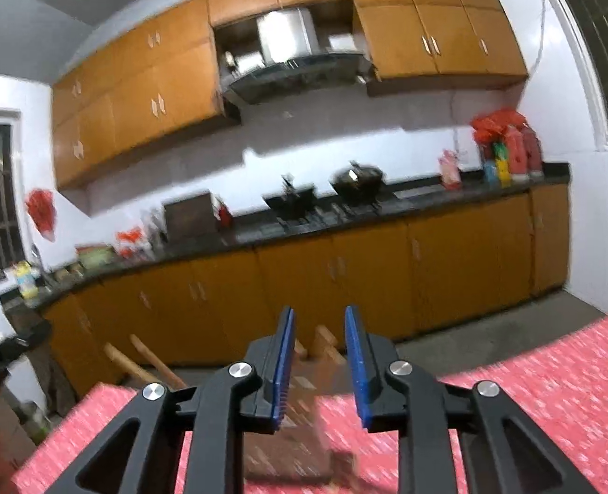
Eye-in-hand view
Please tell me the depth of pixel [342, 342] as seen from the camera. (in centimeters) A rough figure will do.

About 152 centimeters

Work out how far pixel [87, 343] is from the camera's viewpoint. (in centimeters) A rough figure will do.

About 131 centimeters

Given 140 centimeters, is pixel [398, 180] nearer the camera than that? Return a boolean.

False

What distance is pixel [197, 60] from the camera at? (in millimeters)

About 1416 millimeters

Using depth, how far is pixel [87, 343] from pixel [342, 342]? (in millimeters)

About 1556 millimeters

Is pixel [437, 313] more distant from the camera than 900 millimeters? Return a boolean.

True

